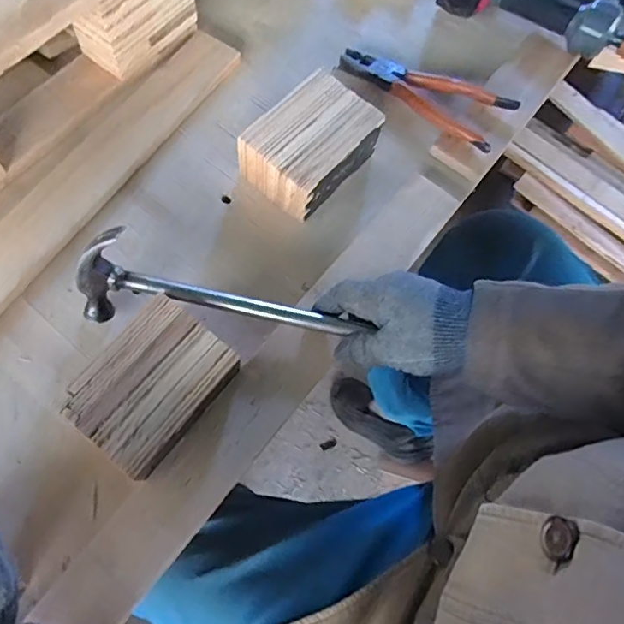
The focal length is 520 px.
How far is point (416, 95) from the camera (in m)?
0.554
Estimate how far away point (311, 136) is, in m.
0.487
